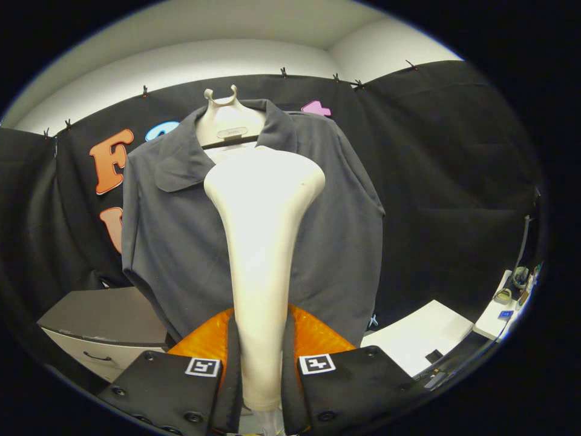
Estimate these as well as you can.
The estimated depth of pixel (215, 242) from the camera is 26.4 centimeters.
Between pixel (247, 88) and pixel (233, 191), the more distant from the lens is pixel (247, 88).
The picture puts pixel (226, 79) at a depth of 74.8 centimeters.
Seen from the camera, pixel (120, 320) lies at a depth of 27.7 centimeters.
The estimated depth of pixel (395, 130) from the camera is 91.7 centimeters.
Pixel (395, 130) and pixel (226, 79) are 100.8 centimeters apart.
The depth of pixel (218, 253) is 26.7 centimeters.
